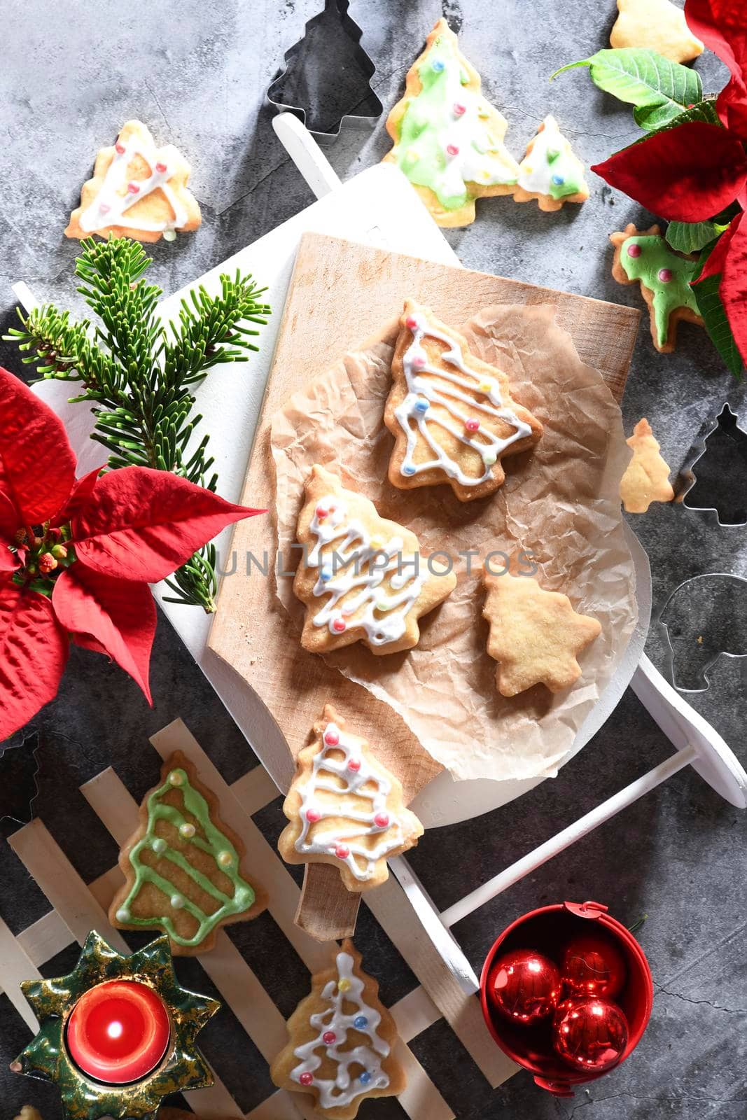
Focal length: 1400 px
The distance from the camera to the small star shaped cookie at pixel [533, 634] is 56 cm.
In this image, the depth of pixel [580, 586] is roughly 57 cm.
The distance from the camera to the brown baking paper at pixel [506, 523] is 57 cm.
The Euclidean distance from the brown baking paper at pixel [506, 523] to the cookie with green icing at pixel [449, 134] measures 20 cm.
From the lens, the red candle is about 57 cm away.
